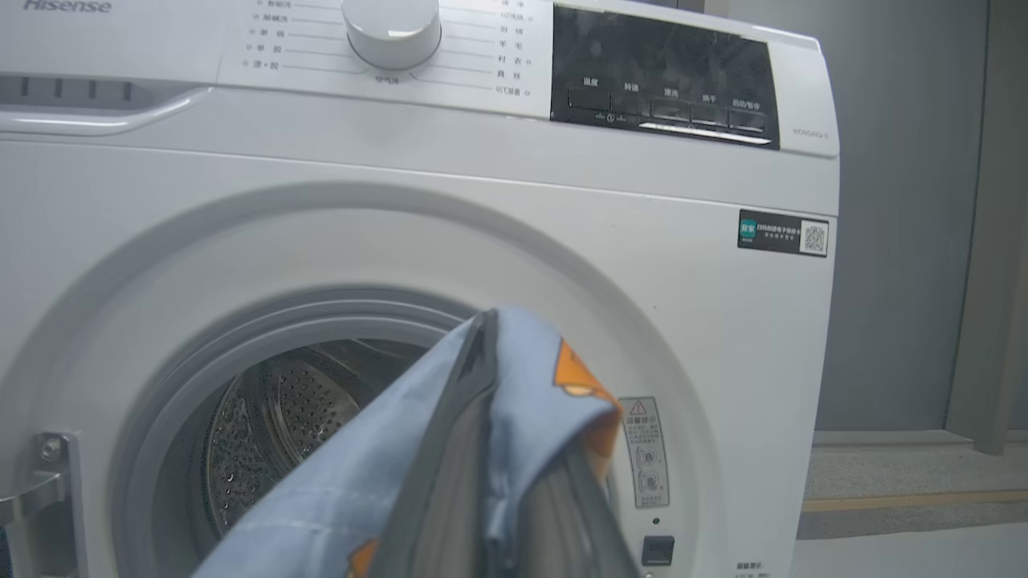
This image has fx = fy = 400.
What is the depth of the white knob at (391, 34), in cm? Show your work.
Physical size ≈ 5.2 cm
Edge pixels: (348, 34), (441, 34)
Size in the image = 441 - 348 = 93 px
Depth = focal length × physical size / size in the image = 400 × 5.2 / 93 = 22.4 cm
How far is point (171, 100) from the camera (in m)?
0.210
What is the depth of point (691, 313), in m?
0.253
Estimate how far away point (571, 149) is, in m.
0.242
